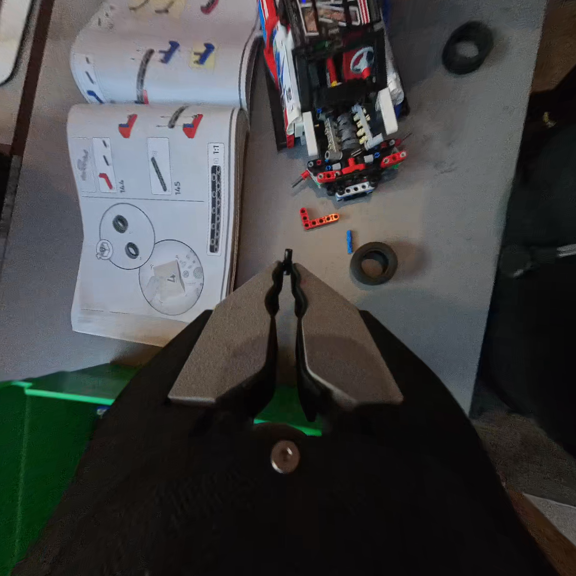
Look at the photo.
**Question:** Find which of the spot at (x=203, y=231) and the spot at (x=184, y=346) lies farther from the camera.
**Answer:** That's the spot at (x=203, y=231).

**Question:** depth of the spot at (x=79, y=287)
**Answer:** Approximately 29.3 cm.

**Question:** Please tell me whether the spot at (x=391, y=34) or the spot at (x=331, y=355) is farther from the camera.
**Answer:** The spot at (x=391, y=34) is deeper.

**Question:** Measure the straight-line distance from the spot at (x=203, y=231) to the spot at (x=184, y=346).
**Answer:** ~20.2 cm

**Question:** If you stretched a string from the spot at (x=509, y=103) straight to the spot at (x=351, y=283), how long would it be?
**Answer:** Around 24.5 cm, point to point.

